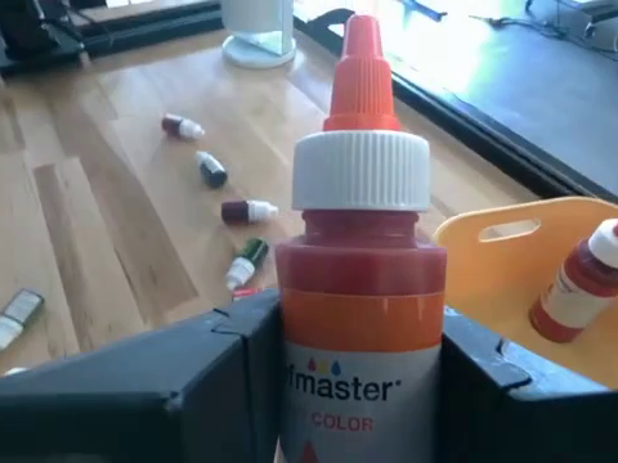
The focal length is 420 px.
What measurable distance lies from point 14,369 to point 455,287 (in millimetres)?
295

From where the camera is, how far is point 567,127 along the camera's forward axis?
6.454 ft

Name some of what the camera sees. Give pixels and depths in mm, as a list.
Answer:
- red bottle [361,278]: 67 mm

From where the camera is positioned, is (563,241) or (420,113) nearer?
(563,241)

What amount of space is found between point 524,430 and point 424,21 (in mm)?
3210

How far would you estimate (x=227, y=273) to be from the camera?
0.319 metres

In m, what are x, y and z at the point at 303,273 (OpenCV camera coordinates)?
(-0.001, 0.007, 0.071)

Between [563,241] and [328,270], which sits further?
[563,241]

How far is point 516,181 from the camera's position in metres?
0.416

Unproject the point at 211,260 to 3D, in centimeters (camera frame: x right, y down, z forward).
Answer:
(-8.0, 2.4, 34.3)

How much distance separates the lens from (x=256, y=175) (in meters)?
0.417

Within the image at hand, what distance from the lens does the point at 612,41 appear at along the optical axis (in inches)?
100.29

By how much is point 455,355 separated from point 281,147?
1.296ft

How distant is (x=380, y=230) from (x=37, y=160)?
46.4 cm

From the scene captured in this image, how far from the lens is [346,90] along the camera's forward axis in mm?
77

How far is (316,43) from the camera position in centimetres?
62.3

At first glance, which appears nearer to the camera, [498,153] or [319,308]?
[319,308]

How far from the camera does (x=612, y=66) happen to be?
2404 mm
